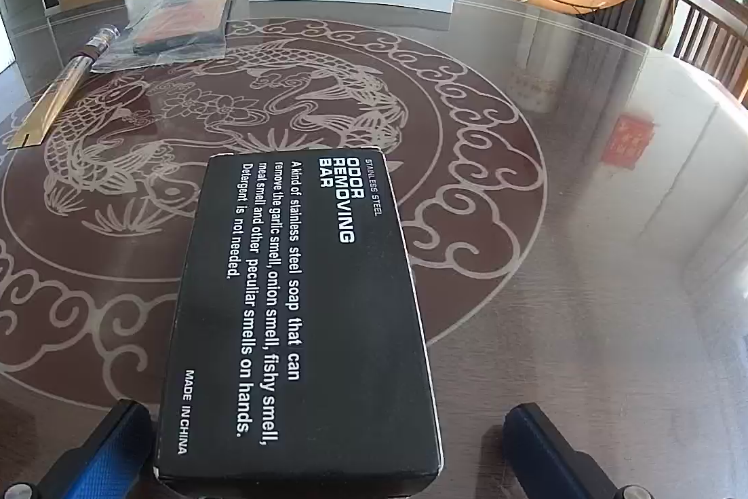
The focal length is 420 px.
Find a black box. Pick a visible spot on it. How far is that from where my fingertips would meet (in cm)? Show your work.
Where the fingertips would meet: at (327, 398), depth ~ 12.9 cm
Black box: at (300, 399), depth ~ 8.5 cm
Forward = object depth - fingertip depth = 8.5 - 12.9 = -4.4 cm
Right of the fingertips ~ -0.6 cm
Down from the fingertips ~ -1.2 cm
Straight-line distance = sqrt(forward**2 + right**2 + down**2) = sqrt((-4.4)**2 + (-0.6)**2 + (-1.2)**2) = 4.6 cm
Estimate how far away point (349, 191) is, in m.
0.123
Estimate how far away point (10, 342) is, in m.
0.128
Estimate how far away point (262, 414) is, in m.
0.082
